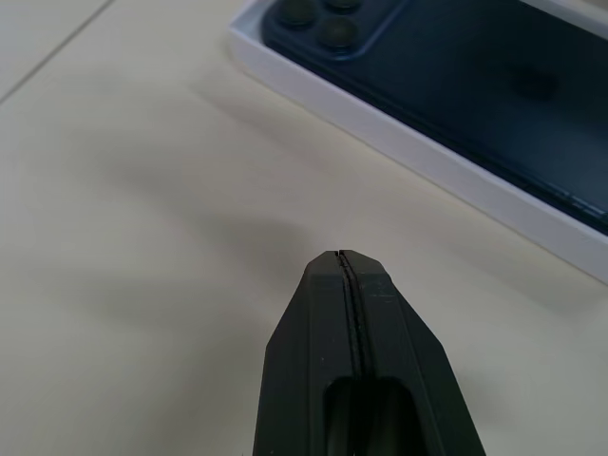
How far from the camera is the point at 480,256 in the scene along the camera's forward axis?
0.137 meters

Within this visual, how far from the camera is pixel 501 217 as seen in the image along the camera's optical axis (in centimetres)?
13.6

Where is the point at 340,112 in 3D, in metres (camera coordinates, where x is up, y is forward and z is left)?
(0.045, 0.144, -0.014)

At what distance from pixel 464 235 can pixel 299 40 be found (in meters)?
0.096

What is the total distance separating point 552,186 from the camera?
0.122 m

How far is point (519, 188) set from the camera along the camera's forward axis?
124 millimetres

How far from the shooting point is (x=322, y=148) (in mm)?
151

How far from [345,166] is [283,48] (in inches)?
1.98

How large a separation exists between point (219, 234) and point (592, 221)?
0.125 metres

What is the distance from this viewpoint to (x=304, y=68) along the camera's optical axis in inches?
5.48

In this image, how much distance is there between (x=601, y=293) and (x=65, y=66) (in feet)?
0.774

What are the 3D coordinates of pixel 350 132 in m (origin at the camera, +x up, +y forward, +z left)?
(0.039, 0.150, -0.018)

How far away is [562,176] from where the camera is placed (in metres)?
0.123

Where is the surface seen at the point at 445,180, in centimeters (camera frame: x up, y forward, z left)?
(1.8, 13.8, -5.2)

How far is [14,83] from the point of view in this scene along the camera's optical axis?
16.1cm

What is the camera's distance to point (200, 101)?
0.520 ft
